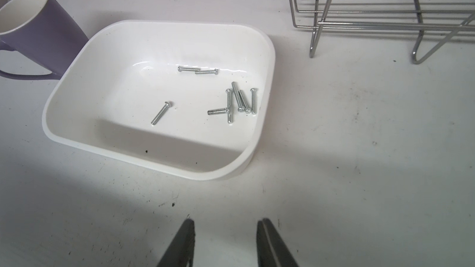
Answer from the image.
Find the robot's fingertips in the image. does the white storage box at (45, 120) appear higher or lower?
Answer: The white storage box at (45, 120) is higher in the image.
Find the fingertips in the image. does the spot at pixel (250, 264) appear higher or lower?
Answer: In the image, the spot at pixel (250, 264) appears lower than the fingertips.
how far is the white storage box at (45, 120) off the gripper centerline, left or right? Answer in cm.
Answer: It's 19.3 centimeters left.
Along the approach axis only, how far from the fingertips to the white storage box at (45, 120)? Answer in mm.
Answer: 124 millimeters ahead.
